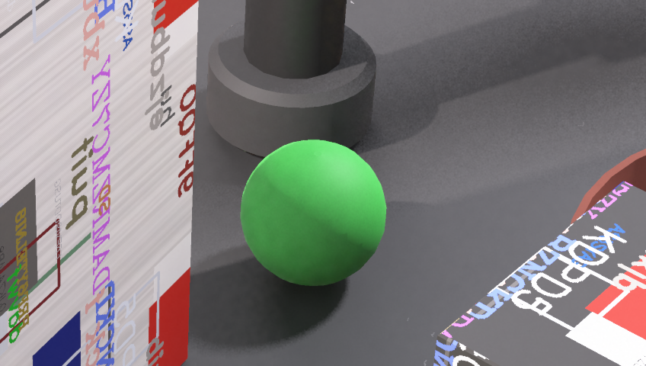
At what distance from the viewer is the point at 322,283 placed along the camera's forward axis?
82.5 centimetres

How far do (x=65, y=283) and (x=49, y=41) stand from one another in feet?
0.317

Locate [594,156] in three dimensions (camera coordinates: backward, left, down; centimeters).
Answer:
(-92.2, -11.7, -1.1)

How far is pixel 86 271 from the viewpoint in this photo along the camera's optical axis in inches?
27.64

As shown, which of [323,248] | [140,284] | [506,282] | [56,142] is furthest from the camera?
[323,248]

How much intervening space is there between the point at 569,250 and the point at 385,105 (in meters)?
0.329

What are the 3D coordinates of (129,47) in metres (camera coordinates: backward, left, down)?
(-0.675, 0.061, -0.043)

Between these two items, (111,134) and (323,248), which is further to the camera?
(323,248)

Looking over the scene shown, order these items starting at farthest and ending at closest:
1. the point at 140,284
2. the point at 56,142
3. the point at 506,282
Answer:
the point at 140,284
the point at 56,142
the point at 506,282

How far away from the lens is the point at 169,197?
73.9cm

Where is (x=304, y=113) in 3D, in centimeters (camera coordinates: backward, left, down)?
(-88.6, 0.8, -2.9)

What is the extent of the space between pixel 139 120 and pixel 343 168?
0.437 ft

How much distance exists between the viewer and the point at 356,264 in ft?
2.692

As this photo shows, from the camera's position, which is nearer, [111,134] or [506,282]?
[506,282]

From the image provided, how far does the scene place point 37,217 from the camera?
25.97 inches

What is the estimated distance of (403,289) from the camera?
2.766ft

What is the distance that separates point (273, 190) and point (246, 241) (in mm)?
30

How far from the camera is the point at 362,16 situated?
1000 millimetres

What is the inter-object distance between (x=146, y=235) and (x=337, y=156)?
109 mm

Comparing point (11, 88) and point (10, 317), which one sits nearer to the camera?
point (11, 88)

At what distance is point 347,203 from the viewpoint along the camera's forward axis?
0.807 meters

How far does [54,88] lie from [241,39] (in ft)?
0.917

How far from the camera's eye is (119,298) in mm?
731
